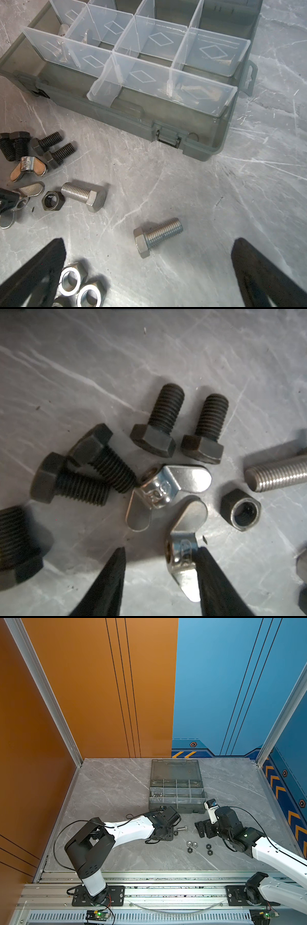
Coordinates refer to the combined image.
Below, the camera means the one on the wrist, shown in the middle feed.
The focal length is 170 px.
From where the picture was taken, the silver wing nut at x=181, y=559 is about 10.0 cm away.
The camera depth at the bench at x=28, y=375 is 9.1 cm.
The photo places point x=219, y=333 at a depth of 9.7 cm.
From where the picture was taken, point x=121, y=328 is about 9.2 cm away.
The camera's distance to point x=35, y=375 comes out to 9.2 cm.
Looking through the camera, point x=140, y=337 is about 9.3 cm away.
